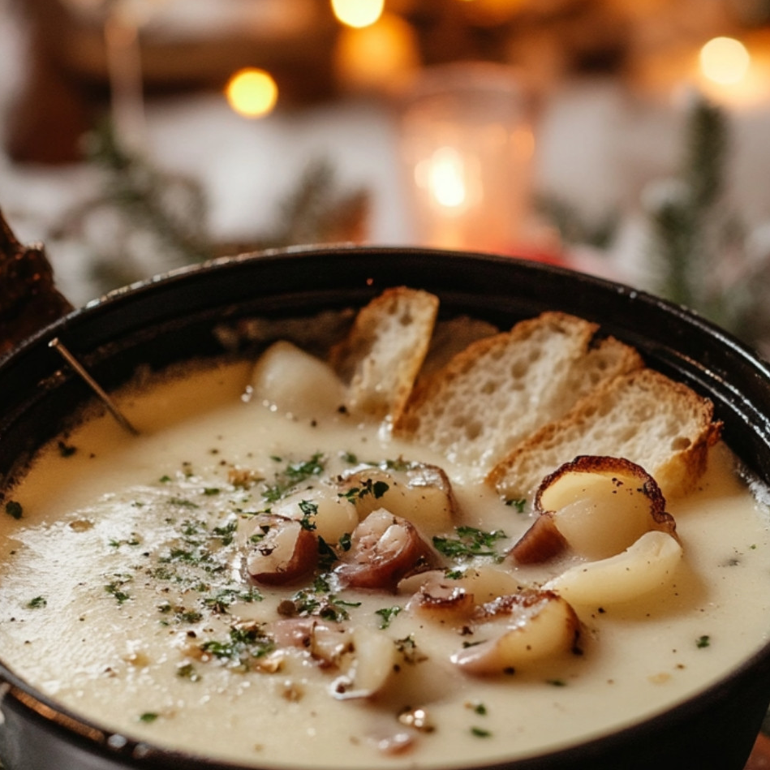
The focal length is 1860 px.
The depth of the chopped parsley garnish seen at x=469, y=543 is 44.8cm.
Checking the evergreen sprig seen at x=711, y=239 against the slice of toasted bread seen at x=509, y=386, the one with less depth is the slice of toasted bread.
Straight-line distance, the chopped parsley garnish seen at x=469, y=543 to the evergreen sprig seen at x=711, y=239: 25.7cm.
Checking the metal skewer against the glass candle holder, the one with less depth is the metal skewer.
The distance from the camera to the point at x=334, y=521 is 44.6cm.
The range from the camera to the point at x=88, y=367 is 48.5cm.
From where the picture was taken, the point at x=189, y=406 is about 50.7cm away.
